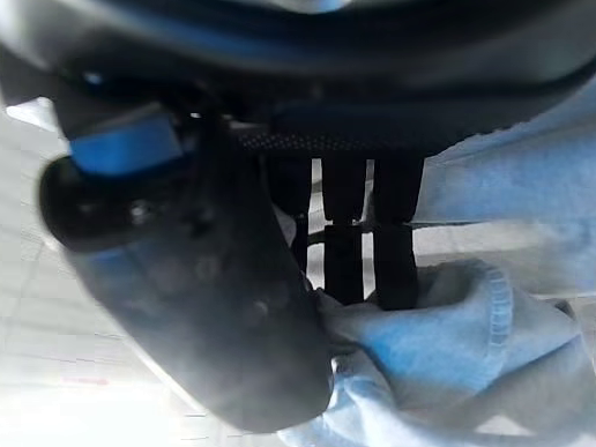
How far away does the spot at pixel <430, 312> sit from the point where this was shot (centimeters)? Close to 8.3 cm.
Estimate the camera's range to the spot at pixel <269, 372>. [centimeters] About 7.2 cm.
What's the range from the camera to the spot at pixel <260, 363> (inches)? 2.8 in, roughly.
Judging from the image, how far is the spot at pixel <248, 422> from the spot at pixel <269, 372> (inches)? Straight line: 0.7 in.
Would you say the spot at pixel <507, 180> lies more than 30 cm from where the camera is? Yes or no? No.
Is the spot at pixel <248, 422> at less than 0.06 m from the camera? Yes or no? No.
